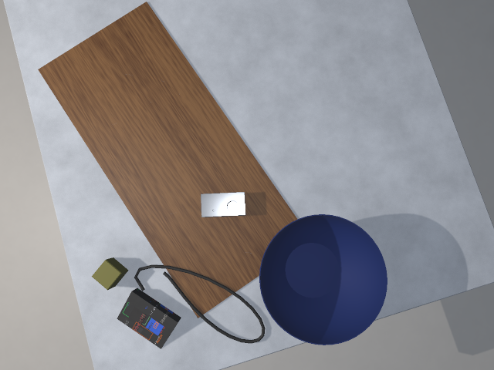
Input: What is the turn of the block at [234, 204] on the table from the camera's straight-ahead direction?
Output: approx. 89°
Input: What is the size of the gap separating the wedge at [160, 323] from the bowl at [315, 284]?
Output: approx. 14 centimetres
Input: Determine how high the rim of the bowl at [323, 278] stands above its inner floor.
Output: approx. 8 centimetres
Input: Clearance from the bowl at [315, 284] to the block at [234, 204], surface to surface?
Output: approx. 6 centimetres
